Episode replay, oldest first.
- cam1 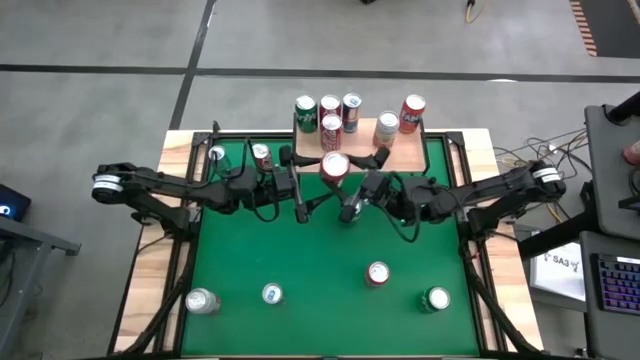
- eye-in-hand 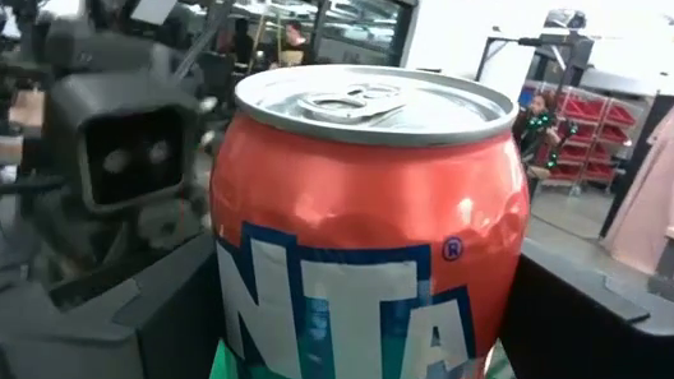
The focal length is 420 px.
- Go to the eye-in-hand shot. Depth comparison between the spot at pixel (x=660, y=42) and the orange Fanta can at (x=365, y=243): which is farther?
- The spot at pixel (x=660, y=42).
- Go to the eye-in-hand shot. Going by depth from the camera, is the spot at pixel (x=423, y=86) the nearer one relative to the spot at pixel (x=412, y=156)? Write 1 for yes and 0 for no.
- 0
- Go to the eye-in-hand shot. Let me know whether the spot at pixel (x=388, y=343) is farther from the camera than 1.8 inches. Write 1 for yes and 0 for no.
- 1
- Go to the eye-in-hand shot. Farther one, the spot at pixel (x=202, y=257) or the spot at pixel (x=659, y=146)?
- The spot at pixel (x=659, y=146).
